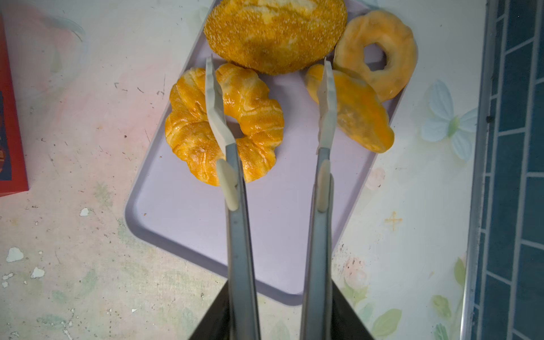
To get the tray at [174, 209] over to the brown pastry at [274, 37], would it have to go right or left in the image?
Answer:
right
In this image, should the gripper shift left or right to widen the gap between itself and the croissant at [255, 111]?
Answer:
right
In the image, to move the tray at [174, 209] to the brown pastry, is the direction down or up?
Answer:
up
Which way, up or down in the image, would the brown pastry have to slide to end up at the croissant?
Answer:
down
